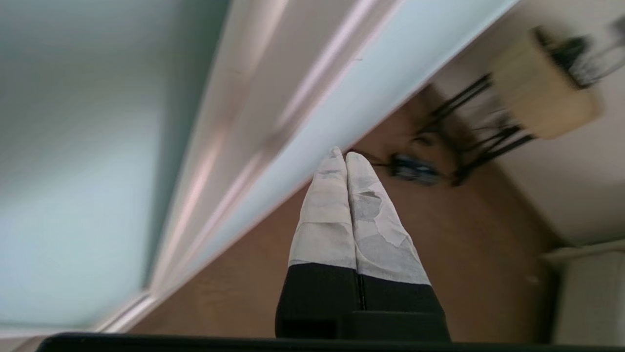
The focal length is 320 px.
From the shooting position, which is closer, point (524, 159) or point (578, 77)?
point (578, 77)

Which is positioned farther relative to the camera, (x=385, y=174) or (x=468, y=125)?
(x=468, y=125)

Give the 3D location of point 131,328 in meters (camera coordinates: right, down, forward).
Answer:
(-0.421, 0.350, 0.720)

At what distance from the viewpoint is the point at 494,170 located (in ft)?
6.13

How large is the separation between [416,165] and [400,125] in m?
0.27

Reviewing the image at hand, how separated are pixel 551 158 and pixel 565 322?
2.773 feet

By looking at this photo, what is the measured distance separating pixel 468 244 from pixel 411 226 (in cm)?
34.8

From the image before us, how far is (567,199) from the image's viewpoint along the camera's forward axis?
1766 millimetres

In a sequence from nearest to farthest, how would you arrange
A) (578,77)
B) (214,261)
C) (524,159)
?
(214,261) < (578,77) < (524,159)

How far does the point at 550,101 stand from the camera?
1.23m

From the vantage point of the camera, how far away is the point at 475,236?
149.9 cm

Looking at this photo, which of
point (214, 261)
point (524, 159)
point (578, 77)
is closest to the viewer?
point (214, 261)

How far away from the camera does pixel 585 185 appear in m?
1.67

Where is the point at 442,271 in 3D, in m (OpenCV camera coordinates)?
(0.539, 0.389, 1.296)

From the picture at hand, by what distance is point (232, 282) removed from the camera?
0.88m

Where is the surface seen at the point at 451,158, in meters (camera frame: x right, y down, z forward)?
(0.754, -0.101, 1.696)

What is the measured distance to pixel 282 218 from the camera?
105.0 centimetres

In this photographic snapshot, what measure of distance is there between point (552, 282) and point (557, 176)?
0.58 metres

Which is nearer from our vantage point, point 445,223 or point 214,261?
point 214,261

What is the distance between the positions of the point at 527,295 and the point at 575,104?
89.4 centimetres

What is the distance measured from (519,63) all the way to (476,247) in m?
0.83

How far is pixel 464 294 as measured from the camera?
1293 millimetres

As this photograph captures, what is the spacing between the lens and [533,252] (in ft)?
5.51
